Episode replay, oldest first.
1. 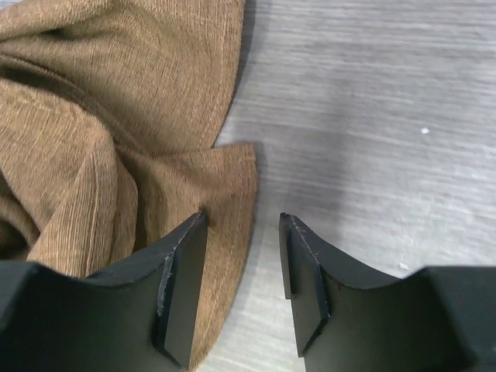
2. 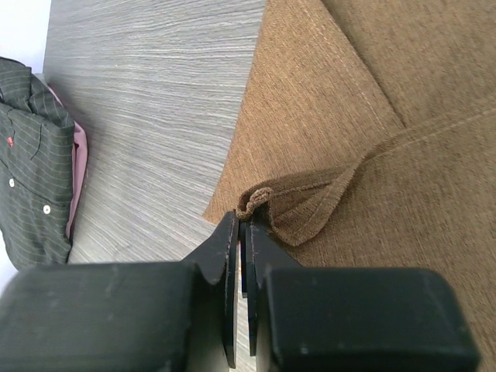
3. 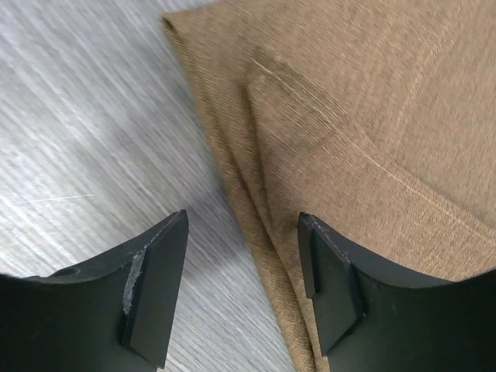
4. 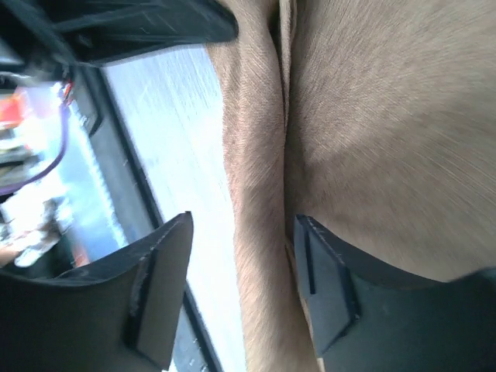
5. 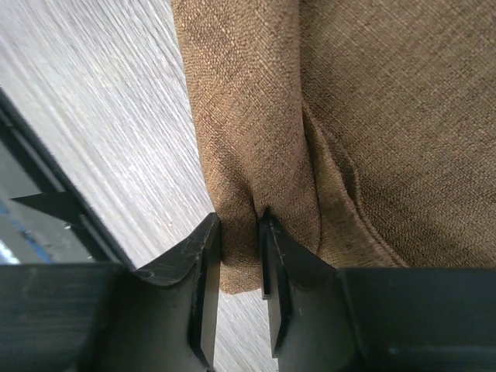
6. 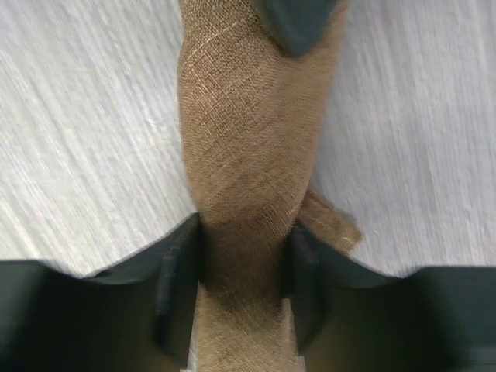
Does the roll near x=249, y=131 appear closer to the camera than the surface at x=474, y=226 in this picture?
yes
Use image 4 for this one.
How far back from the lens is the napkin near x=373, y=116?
4.9 inches
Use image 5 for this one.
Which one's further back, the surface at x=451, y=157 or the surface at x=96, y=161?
the surface at x=96, y=161
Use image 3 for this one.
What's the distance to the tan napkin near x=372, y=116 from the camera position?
6.8 inches
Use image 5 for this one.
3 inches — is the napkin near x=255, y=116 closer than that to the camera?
no
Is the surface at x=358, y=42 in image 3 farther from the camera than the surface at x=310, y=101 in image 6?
yes
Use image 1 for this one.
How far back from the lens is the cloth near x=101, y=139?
5.4 inches
